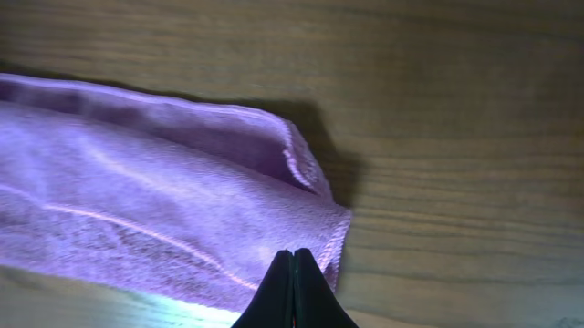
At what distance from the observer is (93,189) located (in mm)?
178

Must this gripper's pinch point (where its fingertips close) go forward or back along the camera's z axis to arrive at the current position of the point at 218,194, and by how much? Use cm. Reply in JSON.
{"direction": "forward", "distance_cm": 6.6}

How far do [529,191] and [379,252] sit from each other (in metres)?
0.090

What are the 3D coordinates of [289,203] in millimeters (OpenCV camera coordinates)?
(0, 20, 148)

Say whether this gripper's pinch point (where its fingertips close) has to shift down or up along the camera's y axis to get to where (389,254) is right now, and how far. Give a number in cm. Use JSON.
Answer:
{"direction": "down", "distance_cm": 2.1}

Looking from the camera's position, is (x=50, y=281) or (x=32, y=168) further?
(x=50, y=281)

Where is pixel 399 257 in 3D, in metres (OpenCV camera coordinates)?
(0.066, 0.057, 0.177)

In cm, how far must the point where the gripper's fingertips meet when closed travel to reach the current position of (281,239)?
5.7

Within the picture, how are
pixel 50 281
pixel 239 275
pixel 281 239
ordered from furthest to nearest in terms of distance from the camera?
pixel 50 281 > pixel 239 275 > pixel 281 239

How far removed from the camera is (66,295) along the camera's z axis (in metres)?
0.203

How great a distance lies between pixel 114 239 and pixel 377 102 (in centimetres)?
17.8

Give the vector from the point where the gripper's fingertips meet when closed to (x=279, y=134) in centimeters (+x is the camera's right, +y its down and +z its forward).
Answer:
(-0.5, -5.1, 7.0)

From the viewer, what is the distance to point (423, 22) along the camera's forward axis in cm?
15.7

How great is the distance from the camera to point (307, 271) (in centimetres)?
7.8

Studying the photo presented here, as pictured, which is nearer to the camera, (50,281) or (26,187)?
(26,187)

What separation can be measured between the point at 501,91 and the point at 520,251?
0.093 m

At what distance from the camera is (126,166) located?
169 millimetres

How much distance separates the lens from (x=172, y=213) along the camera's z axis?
175 millimetres

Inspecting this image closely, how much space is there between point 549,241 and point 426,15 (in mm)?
146

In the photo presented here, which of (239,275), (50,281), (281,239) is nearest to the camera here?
(281,239)

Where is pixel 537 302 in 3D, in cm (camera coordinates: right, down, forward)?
(14.7, 8.3, 17.4)

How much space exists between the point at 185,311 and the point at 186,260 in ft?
0.145

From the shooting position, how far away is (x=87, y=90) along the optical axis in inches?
7.01

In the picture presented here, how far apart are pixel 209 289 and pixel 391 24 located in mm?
184

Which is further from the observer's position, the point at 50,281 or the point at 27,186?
the point at 50,281

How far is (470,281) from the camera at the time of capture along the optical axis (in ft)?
0.576

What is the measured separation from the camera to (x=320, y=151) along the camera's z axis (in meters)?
0.172
